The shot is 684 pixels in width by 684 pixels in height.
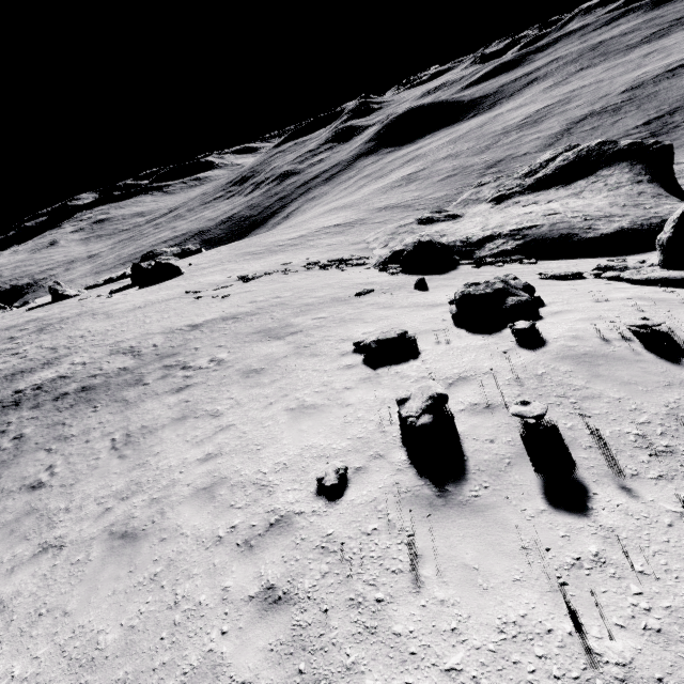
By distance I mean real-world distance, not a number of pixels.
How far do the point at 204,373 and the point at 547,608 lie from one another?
1181 cm

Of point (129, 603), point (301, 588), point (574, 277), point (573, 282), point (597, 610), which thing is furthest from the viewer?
point (574, 277)

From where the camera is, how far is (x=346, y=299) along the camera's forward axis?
54.6ft

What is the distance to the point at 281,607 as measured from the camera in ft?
12.9

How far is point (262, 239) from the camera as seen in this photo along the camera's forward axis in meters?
57.3

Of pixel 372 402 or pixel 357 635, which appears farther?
pixel 372 402

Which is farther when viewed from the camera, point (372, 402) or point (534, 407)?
point (372, 402)

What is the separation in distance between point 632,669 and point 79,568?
25.8 feet

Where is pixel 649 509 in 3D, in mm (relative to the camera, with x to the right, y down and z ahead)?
(3381, 1841, 3764)

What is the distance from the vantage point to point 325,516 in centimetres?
482

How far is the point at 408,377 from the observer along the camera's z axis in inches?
304

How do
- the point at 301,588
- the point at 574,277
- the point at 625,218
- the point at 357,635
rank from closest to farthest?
the point at 357,635, the point at 301,588, the point at 574,277, the point at 625,218

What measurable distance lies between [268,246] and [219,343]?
121 feet

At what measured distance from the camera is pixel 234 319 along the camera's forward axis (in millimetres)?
18234

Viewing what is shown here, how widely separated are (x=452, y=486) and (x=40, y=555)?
27.2 feet

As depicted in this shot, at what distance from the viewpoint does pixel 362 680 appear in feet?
9.93

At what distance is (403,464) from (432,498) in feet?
2.43

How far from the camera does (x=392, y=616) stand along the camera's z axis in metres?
3.35

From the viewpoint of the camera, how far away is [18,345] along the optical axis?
25.3 meters

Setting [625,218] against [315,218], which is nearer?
[625,218]

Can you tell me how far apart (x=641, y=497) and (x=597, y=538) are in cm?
86

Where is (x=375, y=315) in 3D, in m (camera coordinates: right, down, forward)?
(1.27, -0.98, 12.85)

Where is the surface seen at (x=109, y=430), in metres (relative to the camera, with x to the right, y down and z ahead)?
(-7.46, 2.83, 10.98)
